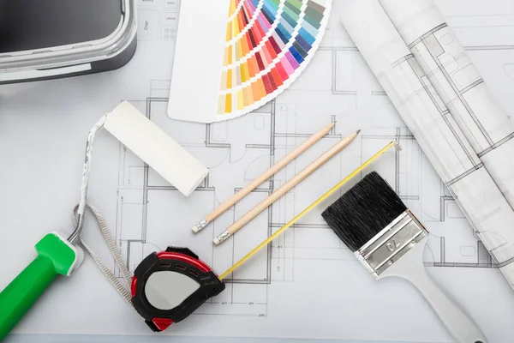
So how far away from us is the black bristles located at (364, 211) in this picture (metres)? -> 0.869 m
How long would the white roller sleeve located at (156, 147) be if I held it up to a ruler (metres)? -> 0.115 m
the white roller sleeve located at (156, 147), width
[metres] -> 0.035 m
Give the true size of the black bristles located at (364, 211) along its longest axis. [metres] -> 0.072 m
need width of the tape measure located at (172, 286)
[metres] -> 0.085 m
